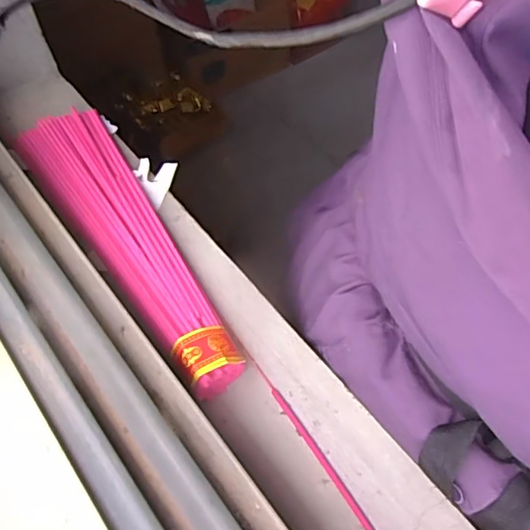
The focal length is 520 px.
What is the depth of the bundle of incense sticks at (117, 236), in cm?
40.5
